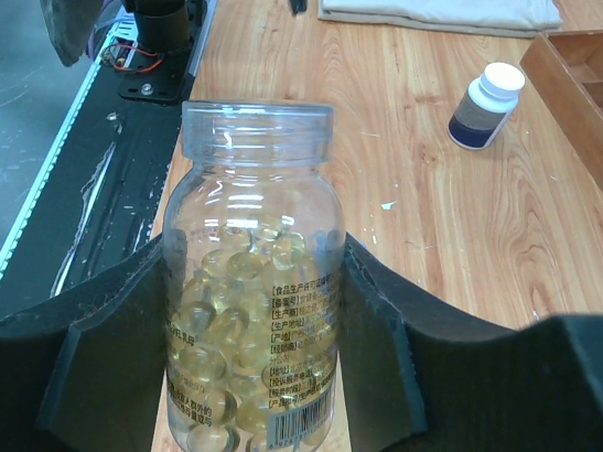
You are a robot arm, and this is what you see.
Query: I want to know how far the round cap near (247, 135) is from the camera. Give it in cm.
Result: The round cap near (247, 135) is at a depth of 9.5 cm.
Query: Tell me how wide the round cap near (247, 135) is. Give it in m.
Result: The real width of the round cap near (247, 135) is roughly 0.014 m.
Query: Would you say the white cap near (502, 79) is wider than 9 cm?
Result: Nope
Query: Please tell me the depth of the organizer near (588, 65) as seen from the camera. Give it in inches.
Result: Relative to the camera, the organizer near (588, 65) sits at a depth of 21.7 in.
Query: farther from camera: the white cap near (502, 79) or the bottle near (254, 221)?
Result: Looking at the white cap near (502, 79) and the bottle near (254, 221), the one further back is the white cap.
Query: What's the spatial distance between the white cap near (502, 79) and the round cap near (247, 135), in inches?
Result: In the real scene, the white cap near (502, 79) and the round cap near (247, 135) are separated by 15.7 in, point to point.
